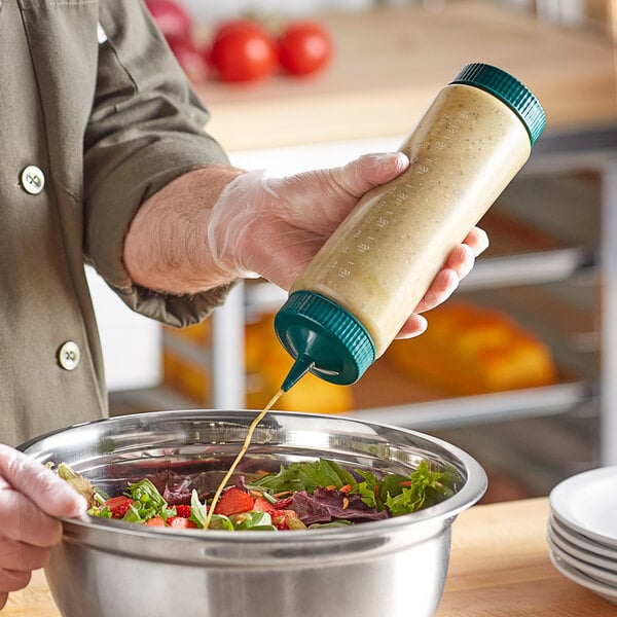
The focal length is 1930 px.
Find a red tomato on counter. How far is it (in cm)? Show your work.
Pixel: (243, 51)
Opposite edges: (211, 49), (276, 55)
Span in pixels = sqrt((276 - 211)**2 + (55 - 49)**2) = 65 px
Physical span ~ 8.0 cm
Distance from the camera = focal length * physical span / span in pixels = 1930 * 8.0 / 65 = 237.5 cm
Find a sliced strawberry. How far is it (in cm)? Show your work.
Pixel: (233, 502)
Opposite edges: (215, 507), (252, 498)
Span in pixels = sqrt((252 - 215)**2 + (507 - 498)**2) = 38 px
Physical span ~ 2.4 cm
Distance from the camera = focal length * physical span / span in pixels = 1930 * 2.4 / 38 = 121.9 cm
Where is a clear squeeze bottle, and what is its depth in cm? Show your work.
Pixel: (407, 226)
Opposite edges: (284, 390), (518, 81)
Span in pixels = sqrt((518 - 284)**2 + (390 - 81)**2) = 388 px
Physical span ~ 23.7 cm
Distance from the camera = focal length * physical span / span in pixels = 1930 * 23.7 / 388 = 117.9 cm
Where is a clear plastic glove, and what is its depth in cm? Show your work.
Pixel: (306, 224)
Opposite edges: (212, 212), (485, 247)
Span in pixels = sqrt((485 - 212)**2 + (247 - 212)**2) = 275 px
Physical span ~ 19.3 cm
Distance from the camera = focal length * physical span / span in pixels = 1930 * 19.3 / 275 = 135.5 cm
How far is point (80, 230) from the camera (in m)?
1.519
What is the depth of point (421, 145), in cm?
119.9
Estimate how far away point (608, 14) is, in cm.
265.5
